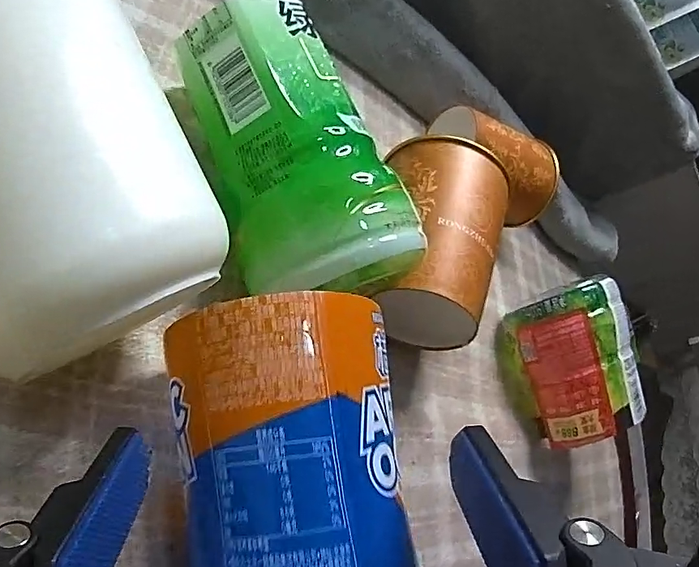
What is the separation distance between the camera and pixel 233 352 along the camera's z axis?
10.2 cm

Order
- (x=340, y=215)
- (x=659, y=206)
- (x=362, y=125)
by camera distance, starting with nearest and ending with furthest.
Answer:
(x=340, y=215) < (x=362, y=125) < (x=659, y=206)

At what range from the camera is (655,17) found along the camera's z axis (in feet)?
1.355

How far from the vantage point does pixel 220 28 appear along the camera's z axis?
158mm

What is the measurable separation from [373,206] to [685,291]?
823 millimetres

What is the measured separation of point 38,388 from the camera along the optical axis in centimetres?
11.3

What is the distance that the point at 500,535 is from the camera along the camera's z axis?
0.285ft

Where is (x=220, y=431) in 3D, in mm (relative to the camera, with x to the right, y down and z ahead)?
(-27, 31, 99)

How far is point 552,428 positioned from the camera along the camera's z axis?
0.282 m

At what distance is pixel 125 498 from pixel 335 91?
143mm

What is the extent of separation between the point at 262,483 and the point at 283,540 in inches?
0.51

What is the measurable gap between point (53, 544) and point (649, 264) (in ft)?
2.548

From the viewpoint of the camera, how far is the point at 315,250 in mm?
146

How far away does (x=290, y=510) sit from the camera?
0.305ft

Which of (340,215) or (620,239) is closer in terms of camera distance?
(340,215)

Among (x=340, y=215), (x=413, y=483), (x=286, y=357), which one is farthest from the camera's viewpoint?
(x=413, y=483)

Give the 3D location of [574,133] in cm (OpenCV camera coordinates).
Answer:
(21.6, -14.3, 42.8)

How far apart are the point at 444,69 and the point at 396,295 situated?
20.2cm

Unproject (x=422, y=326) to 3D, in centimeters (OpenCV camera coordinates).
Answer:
(3.2, 1.9, 21.5)

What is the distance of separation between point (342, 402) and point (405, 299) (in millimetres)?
102

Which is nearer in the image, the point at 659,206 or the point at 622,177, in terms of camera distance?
the point at 622,177

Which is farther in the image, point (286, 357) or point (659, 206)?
point (659, 206)

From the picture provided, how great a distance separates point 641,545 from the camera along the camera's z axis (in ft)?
2.223
